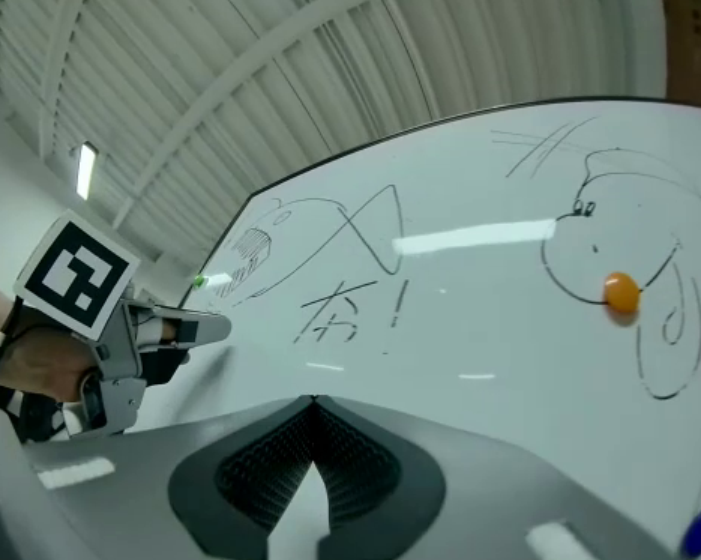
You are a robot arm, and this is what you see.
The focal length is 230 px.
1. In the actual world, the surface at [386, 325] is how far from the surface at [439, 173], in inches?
~8.3 inches
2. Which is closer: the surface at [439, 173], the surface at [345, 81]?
The surface at [439, 173]
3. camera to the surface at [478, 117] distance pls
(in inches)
~12.7 inches
